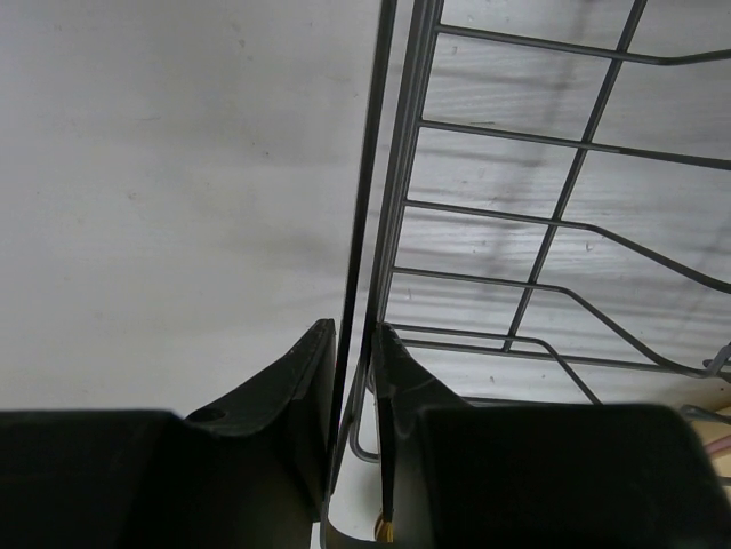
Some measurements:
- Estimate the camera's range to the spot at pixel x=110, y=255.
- 8.5 in.
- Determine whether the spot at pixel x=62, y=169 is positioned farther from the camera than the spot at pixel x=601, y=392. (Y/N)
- N.
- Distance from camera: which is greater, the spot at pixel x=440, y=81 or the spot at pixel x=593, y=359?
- The spot at pixel x=593, y=359.
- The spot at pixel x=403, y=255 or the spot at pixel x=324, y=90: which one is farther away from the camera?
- The spot at pixel x=403, y=255.
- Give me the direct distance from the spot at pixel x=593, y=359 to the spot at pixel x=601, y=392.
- 1.1 in.
